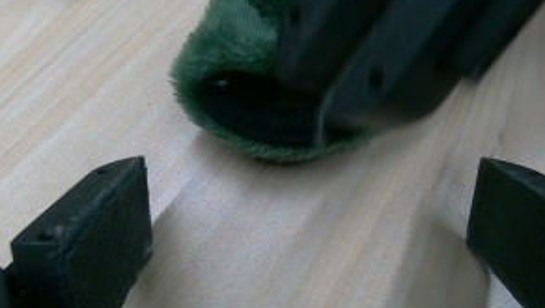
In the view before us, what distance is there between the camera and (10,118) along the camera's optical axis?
12.0 cm

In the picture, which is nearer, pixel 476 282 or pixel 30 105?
pixel 476 282

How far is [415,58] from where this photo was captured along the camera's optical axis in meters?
0.064

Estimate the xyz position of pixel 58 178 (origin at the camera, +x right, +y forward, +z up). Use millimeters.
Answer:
(-59, 111, -7)

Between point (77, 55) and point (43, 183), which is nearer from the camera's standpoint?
point (43, 183)

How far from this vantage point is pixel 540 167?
0.368ft

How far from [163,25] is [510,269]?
122 millimetres

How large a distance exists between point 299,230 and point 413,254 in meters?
0.029

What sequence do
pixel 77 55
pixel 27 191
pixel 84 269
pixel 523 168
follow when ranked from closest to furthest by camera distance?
pixel 84 269
pixel 523 168
pixel 27 191
pixel 77 55

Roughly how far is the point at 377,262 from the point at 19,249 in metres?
0.077

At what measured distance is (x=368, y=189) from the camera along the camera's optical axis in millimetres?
110

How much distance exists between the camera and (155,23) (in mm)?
138

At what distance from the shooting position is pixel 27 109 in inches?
4.79

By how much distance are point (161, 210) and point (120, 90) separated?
4.2cm

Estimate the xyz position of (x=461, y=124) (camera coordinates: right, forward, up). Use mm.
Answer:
(56, 119, 9)

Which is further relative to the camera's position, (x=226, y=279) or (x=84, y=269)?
(x=226, y=279)

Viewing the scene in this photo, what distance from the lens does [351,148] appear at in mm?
115

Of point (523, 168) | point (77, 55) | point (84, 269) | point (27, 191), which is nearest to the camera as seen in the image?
point (84, 269)

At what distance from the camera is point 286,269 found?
10.0cm

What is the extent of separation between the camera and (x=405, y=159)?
4.49 inches

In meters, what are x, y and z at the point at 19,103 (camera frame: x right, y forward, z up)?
(-0.077, 0.123, 0.015)

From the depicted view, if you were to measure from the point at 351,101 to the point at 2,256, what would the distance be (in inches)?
3.69

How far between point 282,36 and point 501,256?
6.4cm
